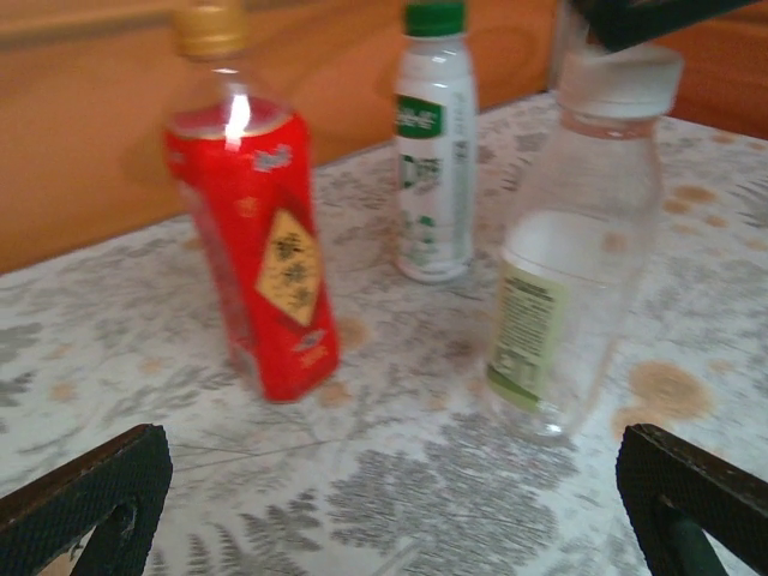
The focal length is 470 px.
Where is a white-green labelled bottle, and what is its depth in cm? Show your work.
Location: (435, 157)
Endpoints: (396, 141), (475, 141)
Apparent size = 475 - 396 = 79 px
Physical size ≈ 5.5 cm
Depth = focal length × physical size / apparent size = 470 × 5.5 / 79 = 32.7 cm
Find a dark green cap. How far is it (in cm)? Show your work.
Location: (432, 18)
Endpoints: (405, 19), (465, 19)
Apparent size = 465 - 405 = 60 px
Physical size ≈ 3.6 cm
Depth = focal length × physical size / apparent size = 470 × 3.6 / 60 = 28.2 cm
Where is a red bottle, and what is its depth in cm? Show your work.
Location: (258, 257)
Endpoints: (194, 218), (310, 177)
Apparent size = √((310 - 194)² + (218 - 177)²) = 123 px
Physical size ≈ 5.9 cm
Depth = focal length × physical size / apparent size = 470 × 5.9 / 123 = 22.5 cm
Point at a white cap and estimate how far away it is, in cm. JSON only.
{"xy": [618, 78], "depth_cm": 16.5}
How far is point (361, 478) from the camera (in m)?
0.257
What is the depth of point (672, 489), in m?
0.077
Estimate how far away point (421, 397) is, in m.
0.298
